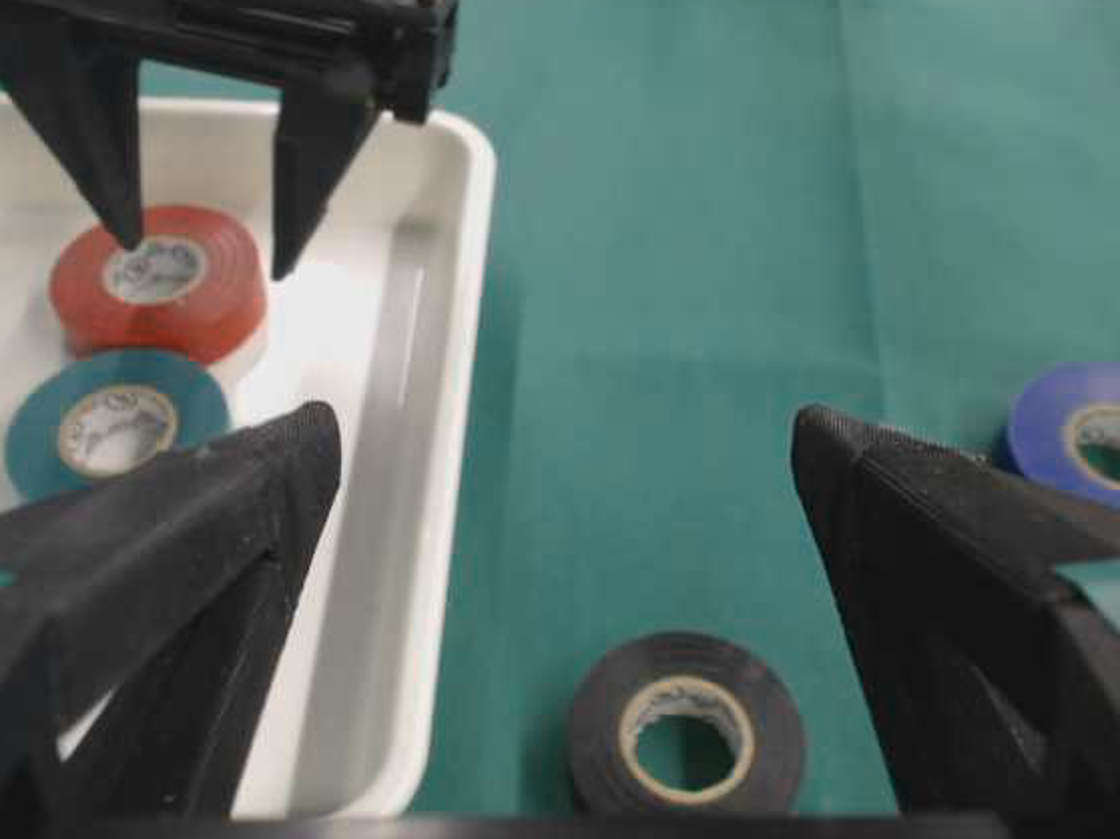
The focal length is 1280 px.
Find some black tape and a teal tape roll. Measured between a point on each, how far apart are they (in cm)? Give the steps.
Black tape: pixel (661, 675), depth ≈ 37.2 cm
Teal tape roll: pixel (121, 408), depth ≈ 43.6 cm
Gap across the image ≈ 19.5 cm
Depth gap = 43.6 - 37.2 = 6.4 cm
Straight-line distance = √(gap across the image² + depth gap²) = √(19.5² + 6.4²) = 20.5 cm
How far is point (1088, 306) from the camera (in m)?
0.498
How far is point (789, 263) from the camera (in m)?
0.510
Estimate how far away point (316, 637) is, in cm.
39.6
